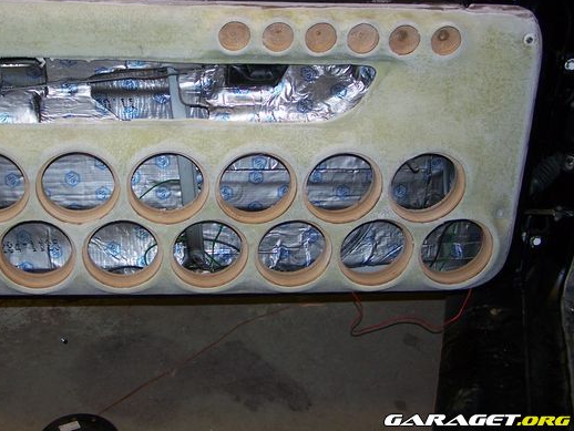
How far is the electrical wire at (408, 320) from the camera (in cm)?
210.0
